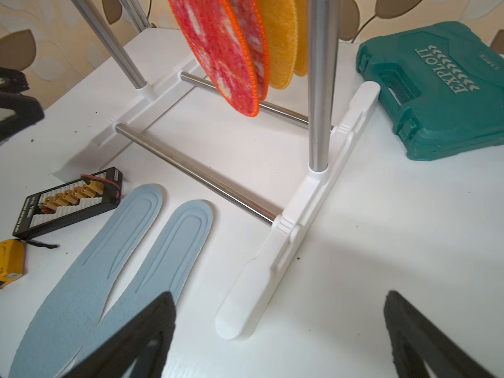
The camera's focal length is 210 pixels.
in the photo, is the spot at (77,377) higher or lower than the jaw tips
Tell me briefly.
In the photo, the spot at (77,377) appears lower than the jaw tips.
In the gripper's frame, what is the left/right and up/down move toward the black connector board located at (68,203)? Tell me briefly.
Shift 33.1 centimeters left and 8.5 centimeters down.
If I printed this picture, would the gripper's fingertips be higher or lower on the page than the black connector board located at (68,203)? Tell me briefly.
The gripper's fingertips are lower in the picture.
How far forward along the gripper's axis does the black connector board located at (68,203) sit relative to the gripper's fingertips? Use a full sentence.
Depth-wise, along the approach, the black connector board located at (68,203) lies in front of the fingers by 21.9 centimeters.
